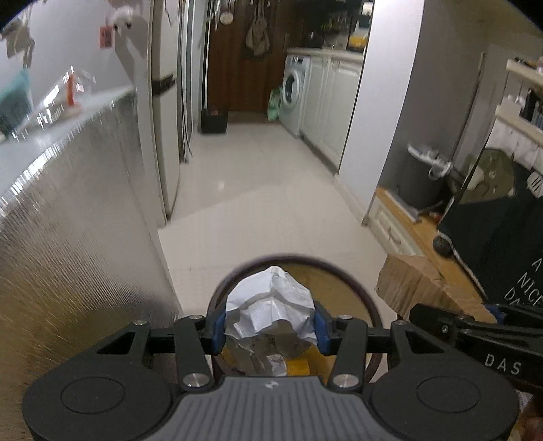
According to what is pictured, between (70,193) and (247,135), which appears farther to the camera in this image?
(247,135)

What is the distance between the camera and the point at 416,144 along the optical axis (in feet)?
3.402

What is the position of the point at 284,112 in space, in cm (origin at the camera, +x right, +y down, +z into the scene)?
(15.3, -148.2, 249.0)

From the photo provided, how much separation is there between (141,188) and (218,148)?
5.817ft

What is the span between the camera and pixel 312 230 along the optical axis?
1.316 m

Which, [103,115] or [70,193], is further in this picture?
[103,115]

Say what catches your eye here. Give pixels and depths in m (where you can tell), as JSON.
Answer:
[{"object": "round dark-rimmed bin", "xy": [341, 274], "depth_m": 0.404}, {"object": "crumpled white paper wad", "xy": [269, 310], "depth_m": 0.118}, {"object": "clear plastic bag", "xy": [64, 91]}, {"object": "silver-sided table", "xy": [68, 221], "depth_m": 0.161}]

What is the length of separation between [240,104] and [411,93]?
2351mm

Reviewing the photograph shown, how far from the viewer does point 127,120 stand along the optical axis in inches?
12.21

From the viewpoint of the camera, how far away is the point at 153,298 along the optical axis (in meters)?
0.394

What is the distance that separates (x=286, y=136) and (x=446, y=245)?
6.335ft

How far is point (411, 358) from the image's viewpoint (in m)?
0.065

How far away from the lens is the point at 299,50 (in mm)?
1915

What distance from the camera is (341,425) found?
0.044 meters

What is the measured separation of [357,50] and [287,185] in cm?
104.0

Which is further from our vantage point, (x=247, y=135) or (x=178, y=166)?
(x=247, y=135)

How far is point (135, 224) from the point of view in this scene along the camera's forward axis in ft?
1.126

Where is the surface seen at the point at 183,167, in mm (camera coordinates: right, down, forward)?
(-625, -572, 1680)
